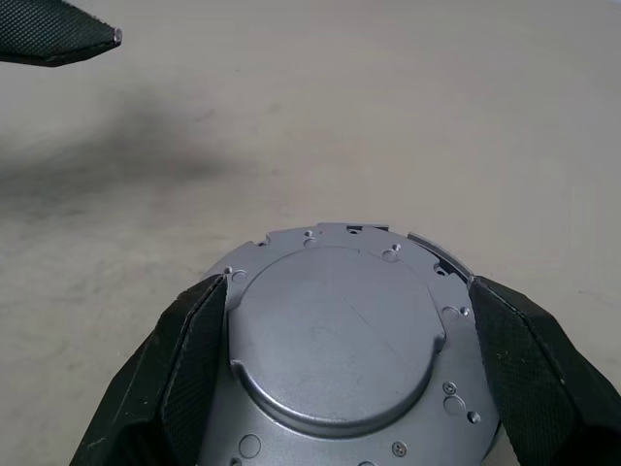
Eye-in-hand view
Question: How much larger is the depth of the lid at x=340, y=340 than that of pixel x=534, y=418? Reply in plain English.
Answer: Around 2.1 cm, I think.

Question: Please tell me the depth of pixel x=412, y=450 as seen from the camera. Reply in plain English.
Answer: About 7.6 cm.

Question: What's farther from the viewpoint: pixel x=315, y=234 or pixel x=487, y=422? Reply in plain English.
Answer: Pixel x=315, y=234 is the more distant one.

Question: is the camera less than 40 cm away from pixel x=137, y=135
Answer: yes

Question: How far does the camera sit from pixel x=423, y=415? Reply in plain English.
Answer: About 8.2 cm.

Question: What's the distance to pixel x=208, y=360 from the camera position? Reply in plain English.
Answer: 8.3 cm from the camera.

